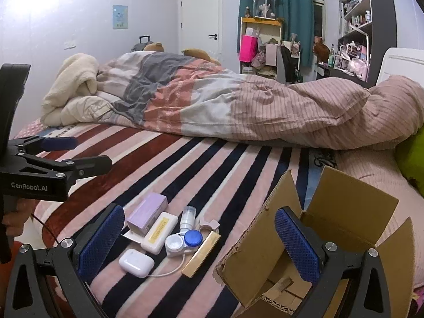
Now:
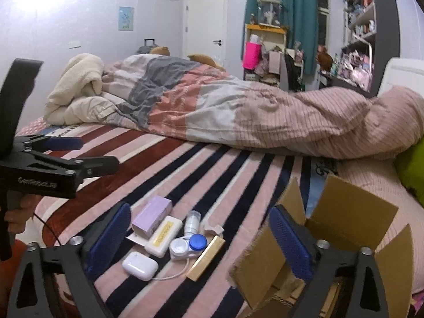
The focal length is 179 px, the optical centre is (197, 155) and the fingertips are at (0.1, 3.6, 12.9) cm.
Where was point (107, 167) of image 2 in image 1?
[98, 167]
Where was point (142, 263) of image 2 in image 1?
[138, 260]
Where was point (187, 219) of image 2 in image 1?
[182, 215]
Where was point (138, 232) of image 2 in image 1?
[134, 229]
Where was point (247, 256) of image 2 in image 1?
[235, 254]
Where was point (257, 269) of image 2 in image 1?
[248, 266]
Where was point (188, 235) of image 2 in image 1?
[183, 231]
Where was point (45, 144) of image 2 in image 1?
[40, 145]
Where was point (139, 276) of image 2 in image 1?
[135, 273]
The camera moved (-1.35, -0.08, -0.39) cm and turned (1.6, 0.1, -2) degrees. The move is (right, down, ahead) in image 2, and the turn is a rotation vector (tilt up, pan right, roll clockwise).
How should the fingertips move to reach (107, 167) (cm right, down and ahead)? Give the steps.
Match in image 1: (98, 167)
Lens distortion: too large to triangulate
Estimated depth ≈ 15.3 cm
Right of the camera ≈ -8.5 cm
Down from the camera ≈ 1.1 cm
From the fingertips = (right, down, depth) − fingertips = (-8.5, 1.1, 15.3) − (0.1, 3.6, 12.9) = (-8.6, -2.5, 2.4) cm
If I closed now, would that point be between the fingertips? no
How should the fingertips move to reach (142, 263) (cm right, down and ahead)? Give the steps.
Match in image 1: (138, 260)
Lens distortion: too large to triangulate
Estimated depth ≈ 23.2 cm
Right of the camera ≈ -8.6 cm
Down from the camera ≈ 16.7 cm
From the fingertips = (right, down, depth) − fingertips = (-8.6, 16.7, 23.2) − (0.1, 3.6, 12.9) = (-8.7, 13.1, 10.3) cm
If I closed now, would that point be between the fingertips? no
